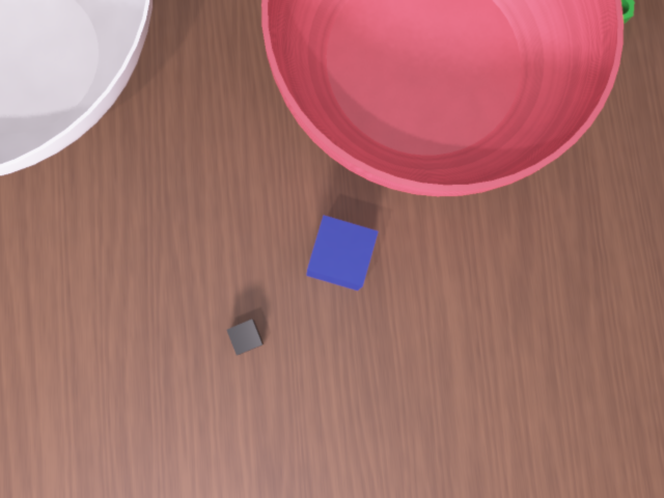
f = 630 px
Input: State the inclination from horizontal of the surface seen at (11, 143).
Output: 49 deg.
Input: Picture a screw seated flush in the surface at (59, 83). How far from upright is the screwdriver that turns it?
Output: 0 deg.
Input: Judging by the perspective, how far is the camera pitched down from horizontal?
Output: 81 deg.
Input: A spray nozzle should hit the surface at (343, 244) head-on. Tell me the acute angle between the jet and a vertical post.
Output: 0 deg.
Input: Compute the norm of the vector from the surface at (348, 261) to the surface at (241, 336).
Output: 0.08 metres.
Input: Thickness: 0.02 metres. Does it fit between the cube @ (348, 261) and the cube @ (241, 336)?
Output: Yes.
